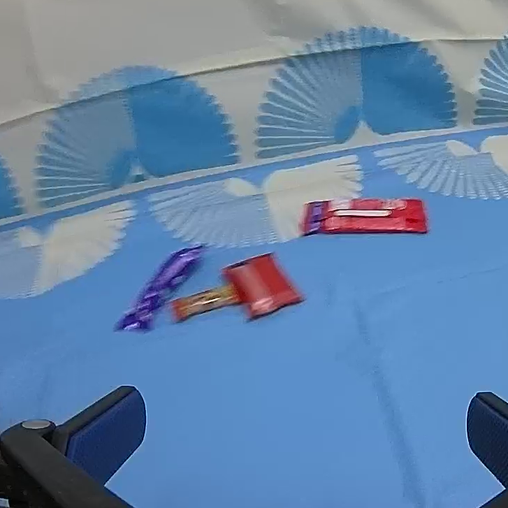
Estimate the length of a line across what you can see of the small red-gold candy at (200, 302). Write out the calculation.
True size ≈ 6.6 cm
Opposite edges: (170, 312), (233, 292)
Size in pixels = √((233 − 170)² + (312 − 292)²) = 66 px
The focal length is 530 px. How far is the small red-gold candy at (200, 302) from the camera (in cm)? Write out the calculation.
Depth = focal length × true size ÷ size in pixels = 530 × 6.6 ÷ 66 = 53.0 cm
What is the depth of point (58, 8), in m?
0.542
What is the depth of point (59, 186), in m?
0.637
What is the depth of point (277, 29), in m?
0.608
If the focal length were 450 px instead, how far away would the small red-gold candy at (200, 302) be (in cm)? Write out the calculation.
Depth = focal length × true size ÷ size in pixels = 450 × 6.6 ÷ 66 = 45.0 cm
